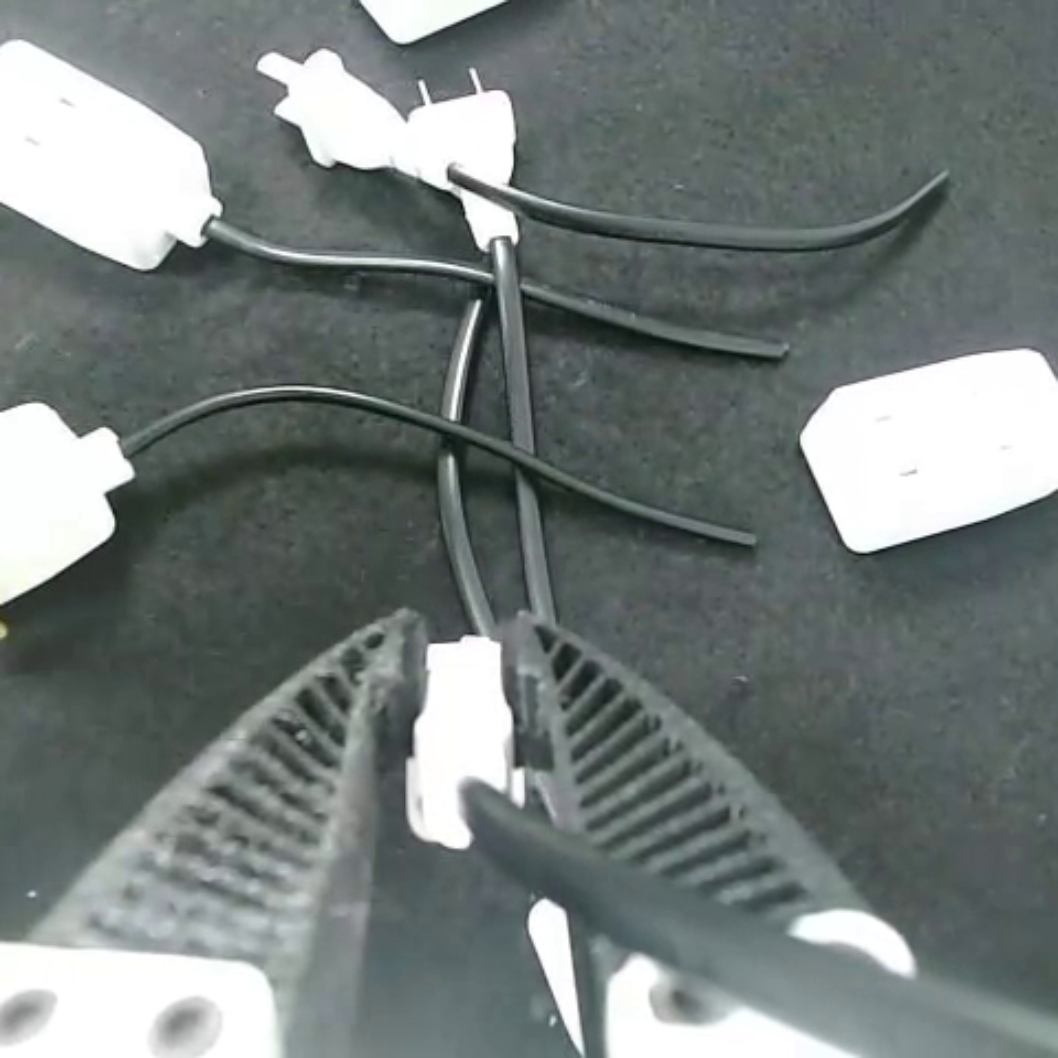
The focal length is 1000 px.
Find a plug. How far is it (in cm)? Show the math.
Location: (40, 137)
Edge pixels: (45, 226), (118, 93)
Size in pixels = √((118 − 45)² + (226 − 93)²) = 152 px
True size ≈ 3.3 cm
Depth = focal length × true size / size in pixels = 1000 × 3.3 / 152 = 21.7 cm
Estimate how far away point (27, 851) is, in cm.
18.1
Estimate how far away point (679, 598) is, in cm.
19.8
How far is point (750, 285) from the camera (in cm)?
22.4
